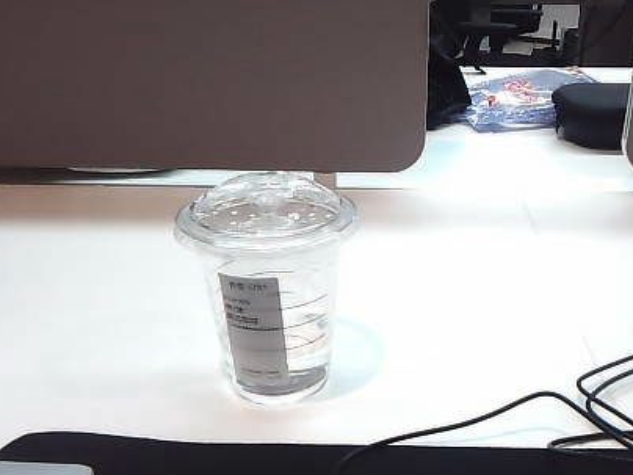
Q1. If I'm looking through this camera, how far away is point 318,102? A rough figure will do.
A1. 71 cm

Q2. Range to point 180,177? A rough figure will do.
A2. 79 cm

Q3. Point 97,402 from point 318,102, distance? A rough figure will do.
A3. 39 cm

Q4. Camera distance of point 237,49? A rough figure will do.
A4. 70 cm

